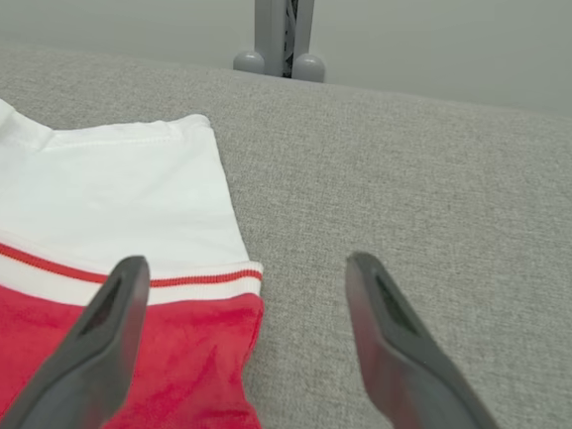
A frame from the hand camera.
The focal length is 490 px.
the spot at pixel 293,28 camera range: 58.2 cm
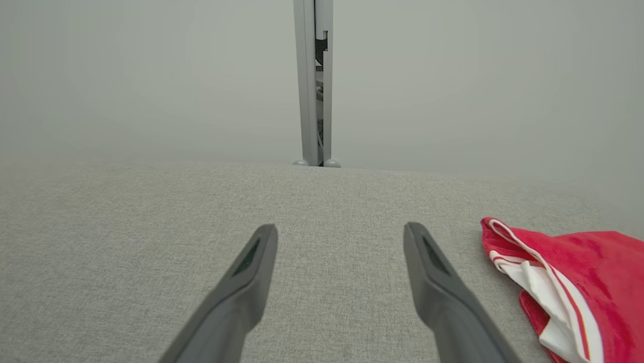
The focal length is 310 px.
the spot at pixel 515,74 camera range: 58.5 cm
